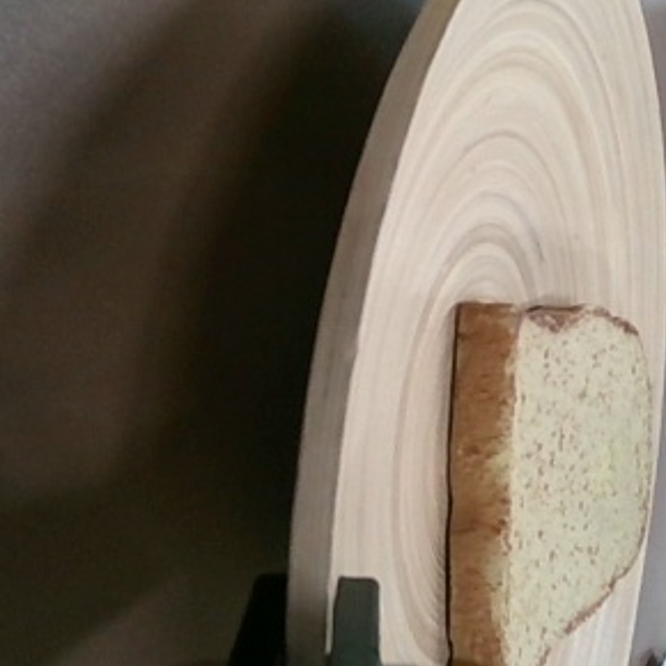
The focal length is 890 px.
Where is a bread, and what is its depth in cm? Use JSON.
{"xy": [556, 481], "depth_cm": 27.2}
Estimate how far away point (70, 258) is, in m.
0.160
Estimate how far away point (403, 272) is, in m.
0.202
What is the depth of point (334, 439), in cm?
13.9
